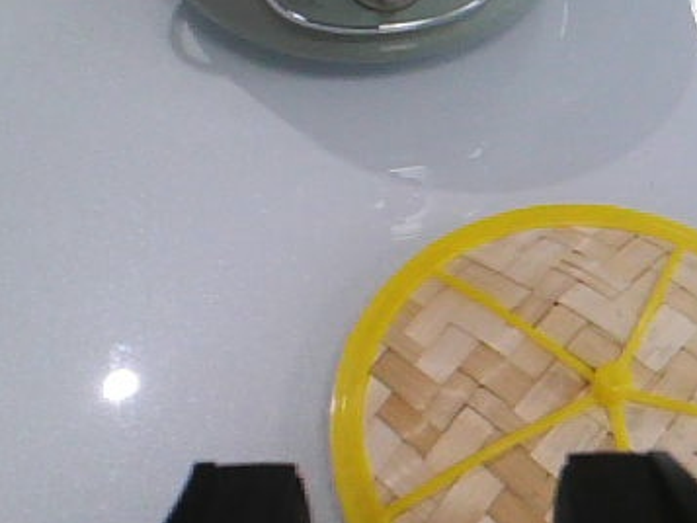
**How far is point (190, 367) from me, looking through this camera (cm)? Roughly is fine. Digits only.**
43

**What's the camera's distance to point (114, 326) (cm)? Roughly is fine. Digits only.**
45

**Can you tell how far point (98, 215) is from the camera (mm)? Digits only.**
486

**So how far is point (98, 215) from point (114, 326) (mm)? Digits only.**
67

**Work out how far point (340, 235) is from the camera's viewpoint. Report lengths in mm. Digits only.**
472

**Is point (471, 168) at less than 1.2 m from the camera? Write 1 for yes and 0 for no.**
1

